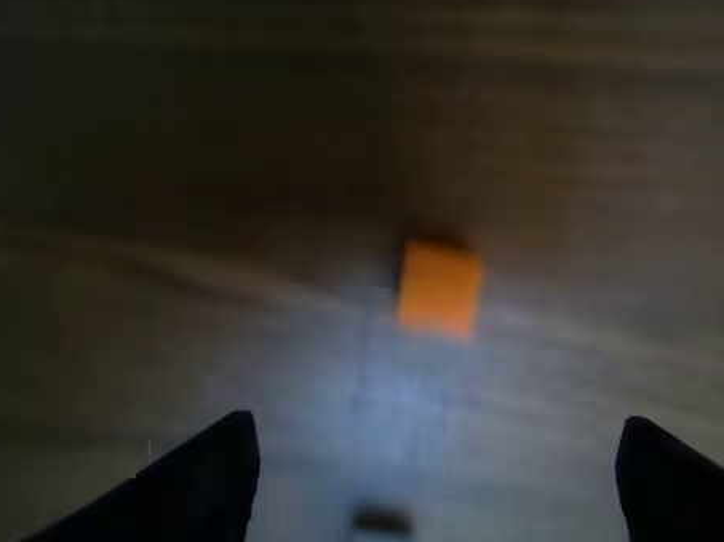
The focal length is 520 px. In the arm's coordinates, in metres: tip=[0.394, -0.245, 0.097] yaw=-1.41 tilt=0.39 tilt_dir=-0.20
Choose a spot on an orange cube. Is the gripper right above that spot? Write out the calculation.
Orange cube: pixel (441, 288)
Spot straight below the gripper: (410, 320)
Offset right in the picture ≈ 0.010 m
Offset up in the picture ≈ 0.017 m
Picture right, in the arm's axes = (cos(yaw), sin(yaw)) = (cos(-1.41), sin(-1.41)) = (0.160, -0.987)
Picture up, in the arm's axes = (-sin(yaw), cos(yaw)) = (0.987, 0.160)
Move = offset right × picture right + offset up × picture up = 0.010 × (0.160, -0.987) + 0.017 × (0.987, 0.160) = (0.018, -0.007) m
New position = tip + move = (0.394, -0.245) + (0.018, -0.007) = (0.412, -0.252) m
Distance to move = √(0.018² + (-0.007)²) = 0.019 m
Lined up (within 0.02 m)? 0.019 < 0.02, so yes
